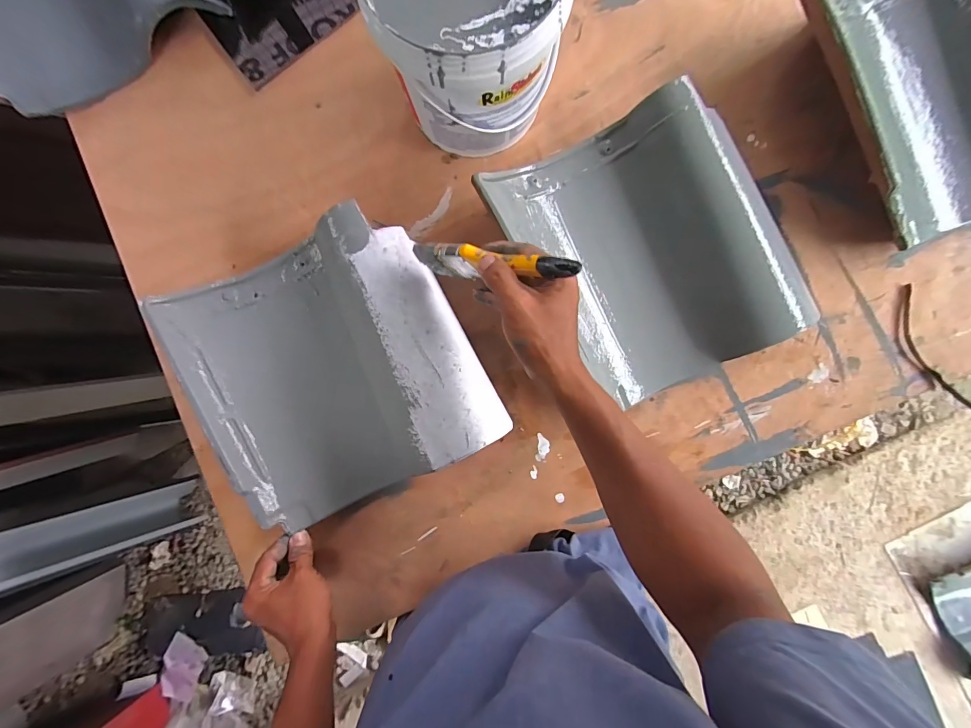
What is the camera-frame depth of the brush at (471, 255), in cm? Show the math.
Edges: (418, 260), (580, 262)
Real size across the line of sight ≈ 15.2 cm
Size in the image = √((580 − 418)² + (262 − 260)²) = 162 px
Focal length ≈ 410 px
Depth = focal length × real size ÷ size in the image = 410 × 15.2 ÷ 162 = 38.5 cm
